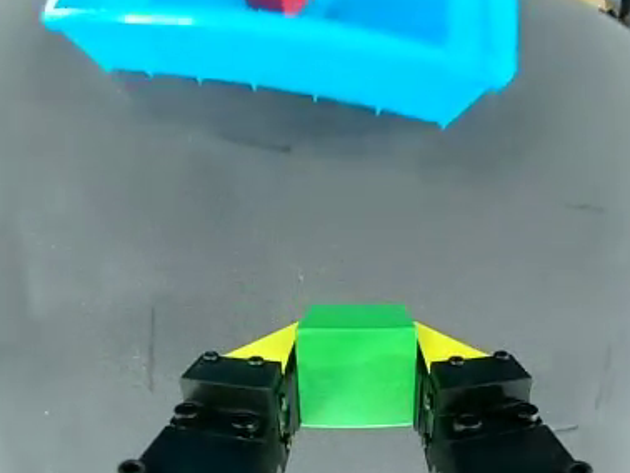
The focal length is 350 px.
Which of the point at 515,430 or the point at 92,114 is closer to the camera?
the point at 515,430

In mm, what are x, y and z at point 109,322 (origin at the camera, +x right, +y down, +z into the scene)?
(-123, 53, 179)

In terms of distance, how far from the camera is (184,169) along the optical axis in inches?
7.02

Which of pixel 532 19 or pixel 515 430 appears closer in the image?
pixel 515 430

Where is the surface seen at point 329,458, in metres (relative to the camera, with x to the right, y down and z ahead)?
(0.003, 0.128, 0.174)

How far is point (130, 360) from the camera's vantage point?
17.8 centimetres

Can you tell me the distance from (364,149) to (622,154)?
18.6cm

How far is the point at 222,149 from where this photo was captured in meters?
0.178

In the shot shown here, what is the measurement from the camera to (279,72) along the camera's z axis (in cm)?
15.2

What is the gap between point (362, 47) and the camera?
10.7cm

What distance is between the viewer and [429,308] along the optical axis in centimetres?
17.4

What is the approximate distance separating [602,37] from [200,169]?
304 millimetres

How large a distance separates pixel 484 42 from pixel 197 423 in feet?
0.512

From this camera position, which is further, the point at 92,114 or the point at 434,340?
the point at 92,114

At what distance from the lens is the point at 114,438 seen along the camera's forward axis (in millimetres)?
179

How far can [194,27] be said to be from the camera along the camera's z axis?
11.1cm

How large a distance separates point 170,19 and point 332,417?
149 millimetres

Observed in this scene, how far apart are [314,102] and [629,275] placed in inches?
9.30

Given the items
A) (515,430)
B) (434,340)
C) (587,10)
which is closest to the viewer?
(515,430)

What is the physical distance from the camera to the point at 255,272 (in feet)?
0.580

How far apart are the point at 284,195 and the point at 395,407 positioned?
11.5cm

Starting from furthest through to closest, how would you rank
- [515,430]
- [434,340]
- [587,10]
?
[587,10] > [434,340] > [515,430]

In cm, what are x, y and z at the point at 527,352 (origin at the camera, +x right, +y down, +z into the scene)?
(12.0, 7.2, 17.1)
